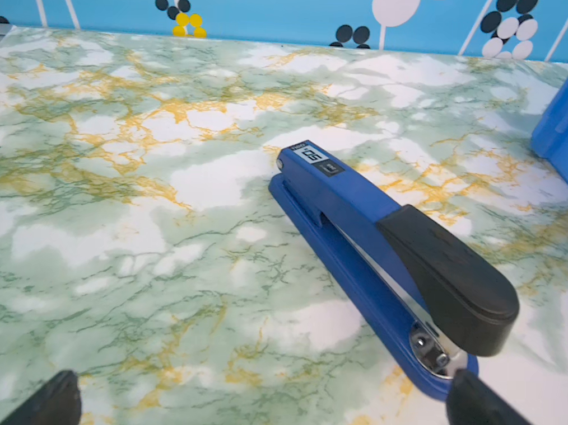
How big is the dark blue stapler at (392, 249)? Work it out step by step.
Actual size ≈ 13.8 cm
Opposite edges: (302, 142), (480, 355)
Apparent size = √((480 - 302)² + (355 - 142)²) = 278 px
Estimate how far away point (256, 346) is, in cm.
18.8
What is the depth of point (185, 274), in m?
0.211
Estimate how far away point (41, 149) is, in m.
0.263
